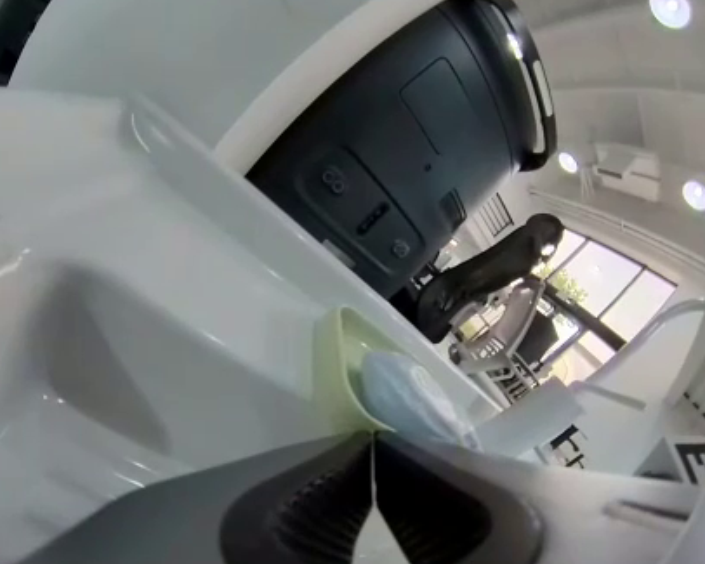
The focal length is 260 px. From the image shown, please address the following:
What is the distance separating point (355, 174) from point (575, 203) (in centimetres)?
659.6

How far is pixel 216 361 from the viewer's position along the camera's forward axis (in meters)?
0.090

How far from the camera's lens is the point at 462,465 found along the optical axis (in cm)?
6.8

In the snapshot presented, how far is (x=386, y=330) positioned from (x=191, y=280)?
0.141m

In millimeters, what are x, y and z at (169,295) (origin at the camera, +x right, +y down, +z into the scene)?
(-69, 4, 88)

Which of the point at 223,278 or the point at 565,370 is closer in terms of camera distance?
the point at 223,278

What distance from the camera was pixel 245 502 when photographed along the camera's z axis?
0.053m

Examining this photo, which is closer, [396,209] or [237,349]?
[237,349]

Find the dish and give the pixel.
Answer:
(342, 358)

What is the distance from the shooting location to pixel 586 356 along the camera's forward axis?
3.623m

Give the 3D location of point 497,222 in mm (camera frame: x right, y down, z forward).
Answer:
(3299, -1411, 5518)

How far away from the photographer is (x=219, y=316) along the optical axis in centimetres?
10.1

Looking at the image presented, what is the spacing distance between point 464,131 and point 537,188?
261.91 inches

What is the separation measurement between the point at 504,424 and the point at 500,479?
8.89 inches

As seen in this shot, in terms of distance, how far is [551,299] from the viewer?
472.0 cm

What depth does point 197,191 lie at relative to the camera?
0.136 meters

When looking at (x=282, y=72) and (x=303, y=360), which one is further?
(x=282, y=72)

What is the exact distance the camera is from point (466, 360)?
0.980m
